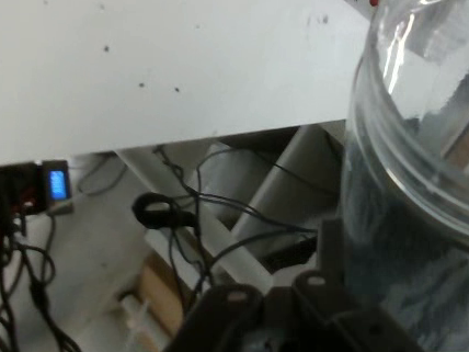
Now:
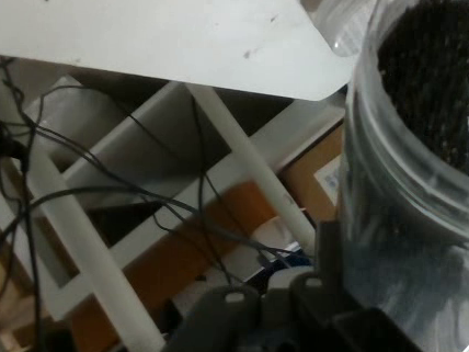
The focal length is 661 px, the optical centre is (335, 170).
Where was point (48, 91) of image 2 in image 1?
[203, 160]
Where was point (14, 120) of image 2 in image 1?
[180, 193]
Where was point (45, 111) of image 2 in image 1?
[203, 179]
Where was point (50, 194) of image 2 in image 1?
[224, 250]
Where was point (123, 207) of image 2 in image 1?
[290, 249]
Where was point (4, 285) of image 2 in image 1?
hidden
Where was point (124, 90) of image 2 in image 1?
[265, 142]
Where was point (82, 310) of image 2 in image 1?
hidden
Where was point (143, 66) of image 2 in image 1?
[269, 121]
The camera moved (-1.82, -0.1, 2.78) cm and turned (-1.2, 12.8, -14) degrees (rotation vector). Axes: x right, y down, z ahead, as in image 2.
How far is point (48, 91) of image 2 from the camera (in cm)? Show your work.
Match in image 1: (203, 160)
Lens distortion: small
With the camera's turn undone = (203, 160) rotated by (1.2, -12.8, 14) degrees = (50, 92)
Shift in x = 50 - 48 = 2 px, too small to triangulate
Depth ≈ 143.9 cm
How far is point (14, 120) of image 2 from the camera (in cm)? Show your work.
Match in image 1: (180, 193)
Lens distortion: small
With the camera's turn undone = (180, 193) rotated by (1.2, -12.8, 14) degrees = (15, 120)
Shift in x = 15 - 14 = 1 px, too small to triangulate
Depth ≈ 77.3 cm
